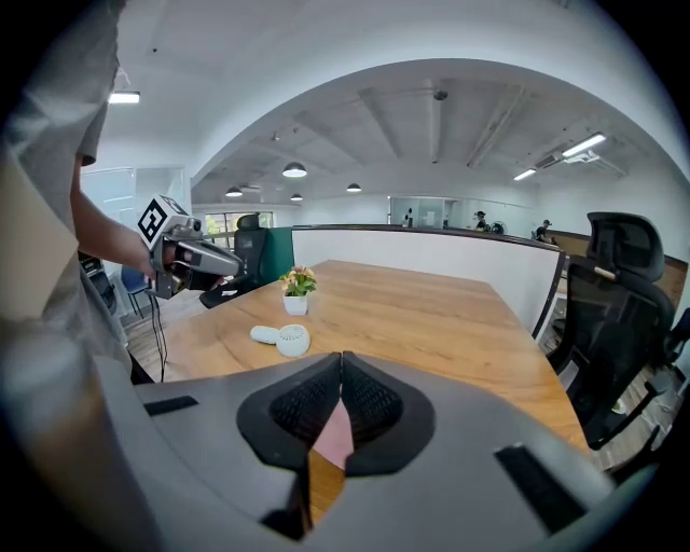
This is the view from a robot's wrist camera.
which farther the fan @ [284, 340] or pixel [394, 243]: pixel [394, 243]
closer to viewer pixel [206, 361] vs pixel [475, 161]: pixel [206, 361]
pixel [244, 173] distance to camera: 172.0 inches
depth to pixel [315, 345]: 14.1 inches
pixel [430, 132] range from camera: 117.9 inches
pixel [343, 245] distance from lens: 42.8 inches
